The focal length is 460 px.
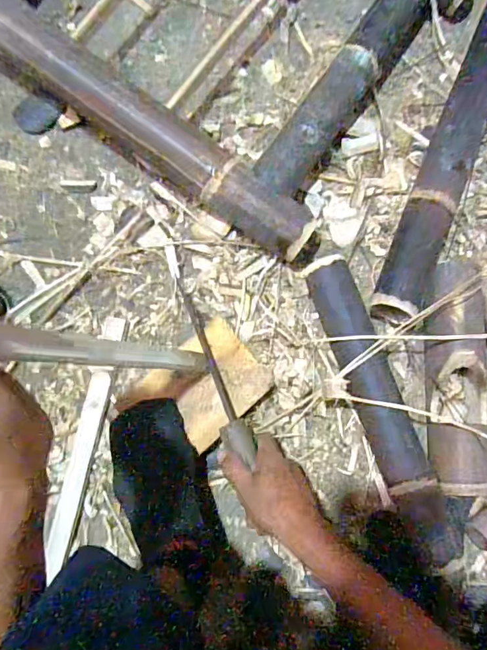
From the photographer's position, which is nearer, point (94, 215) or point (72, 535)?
point (72, 535)

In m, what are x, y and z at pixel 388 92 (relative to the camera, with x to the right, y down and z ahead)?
(0.215, -0.339, 0.695)

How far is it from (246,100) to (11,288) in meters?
0.402

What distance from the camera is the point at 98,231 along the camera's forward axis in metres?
0.636

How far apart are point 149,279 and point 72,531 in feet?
1.072

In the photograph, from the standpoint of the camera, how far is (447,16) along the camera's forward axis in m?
0.696

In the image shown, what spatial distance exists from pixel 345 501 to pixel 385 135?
1.672ft

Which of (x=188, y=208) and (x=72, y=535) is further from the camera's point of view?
(x=188, y=208)

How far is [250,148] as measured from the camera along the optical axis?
0.665 meters

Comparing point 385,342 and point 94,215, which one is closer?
point 385,342

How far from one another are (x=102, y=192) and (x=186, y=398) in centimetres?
29.9

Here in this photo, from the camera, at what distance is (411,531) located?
54.9cm

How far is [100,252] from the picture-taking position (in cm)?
63.0

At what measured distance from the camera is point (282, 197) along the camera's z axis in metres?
0.581

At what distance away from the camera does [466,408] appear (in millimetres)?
597

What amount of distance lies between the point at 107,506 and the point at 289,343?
309mm

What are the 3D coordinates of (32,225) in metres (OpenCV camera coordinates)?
(-0.267, -0.124, 0.631)

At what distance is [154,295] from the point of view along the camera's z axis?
625 millimetres

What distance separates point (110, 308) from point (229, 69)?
0.378 m

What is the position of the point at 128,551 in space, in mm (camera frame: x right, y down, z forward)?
(-141, 281, 563)

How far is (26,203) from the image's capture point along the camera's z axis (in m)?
0.633
